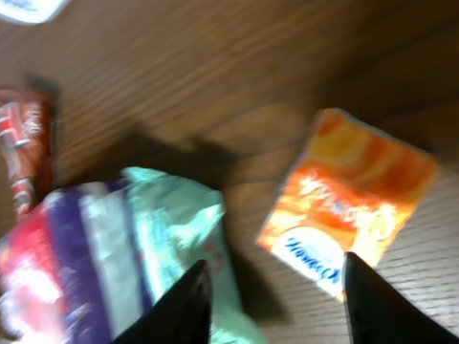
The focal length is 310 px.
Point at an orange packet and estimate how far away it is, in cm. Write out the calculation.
Pixel: (360, 178)
Opposite edges: (287, 177), (396, 233)
Span in pixels = √((396 − 287)² + (233 − 177)²) = 123 px
Physical span ≈ 5.1 cm
Depth = focal length × physical span / span in pixels = 310 × 5.1 / 123 = 12.9 cm
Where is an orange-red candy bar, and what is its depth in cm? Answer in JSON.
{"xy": [22, 105], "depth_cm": 22.9}
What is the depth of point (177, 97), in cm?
19.7
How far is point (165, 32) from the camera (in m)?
0.195
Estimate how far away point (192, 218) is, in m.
0.147
